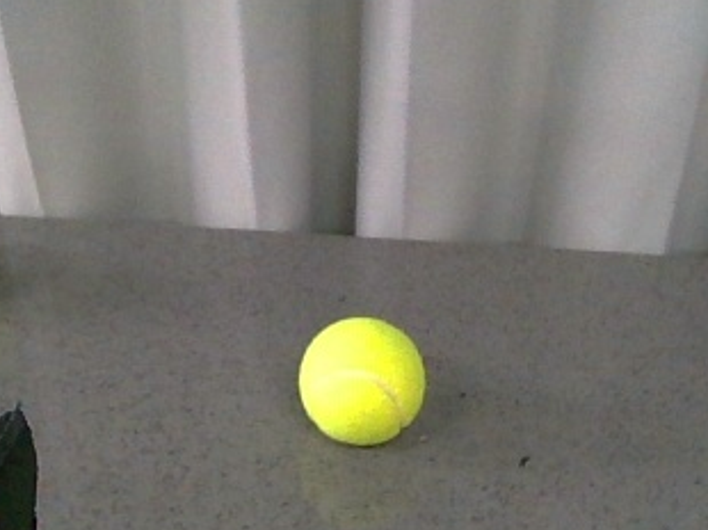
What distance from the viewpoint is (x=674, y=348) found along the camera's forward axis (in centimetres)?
58.7

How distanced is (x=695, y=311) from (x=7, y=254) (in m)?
0.487

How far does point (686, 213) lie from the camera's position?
2.274ft

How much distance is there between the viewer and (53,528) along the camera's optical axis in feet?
1.451

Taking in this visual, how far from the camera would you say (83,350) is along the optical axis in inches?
22.16

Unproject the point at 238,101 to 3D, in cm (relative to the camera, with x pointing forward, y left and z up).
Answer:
(63.4, 8.1, 11.5)

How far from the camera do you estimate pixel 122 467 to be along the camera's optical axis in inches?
18.89

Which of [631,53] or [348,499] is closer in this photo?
[348,499]

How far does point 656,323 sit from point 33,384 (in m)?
0.399

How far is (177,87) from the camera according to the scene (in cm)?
65.4

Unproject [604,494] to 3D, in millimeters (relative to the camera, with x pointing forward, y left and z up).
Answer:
(475, -129, -118)

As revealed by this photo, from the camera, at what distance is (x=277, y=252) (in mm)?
672

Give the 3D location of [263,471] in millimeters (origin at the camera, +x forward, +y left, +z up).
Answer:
(480, 48, -108)

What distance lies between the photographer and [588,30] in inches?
24.08

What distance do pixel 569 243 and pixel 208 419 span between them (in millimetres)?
333

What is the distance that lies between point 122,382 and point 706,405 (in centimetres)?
34.4

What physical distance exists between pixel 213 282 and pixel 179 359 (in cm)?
8.8

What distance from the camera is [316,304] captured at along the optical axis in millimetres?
615

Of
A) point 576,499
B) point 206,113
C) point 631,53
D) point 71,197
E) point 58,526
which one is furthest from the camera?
point 71,197

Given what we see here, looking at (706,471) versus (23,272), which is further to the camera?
(23,272)

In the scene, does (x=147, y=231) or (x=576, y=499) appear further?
(x=147, y=231)

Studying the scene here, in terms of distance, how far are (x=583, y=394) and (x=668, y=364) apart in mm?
67

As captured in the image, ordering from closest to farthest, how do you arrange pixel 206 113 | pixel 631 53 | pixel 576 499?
pixel 576 499 < pixel 631 53 < pixel 206 113
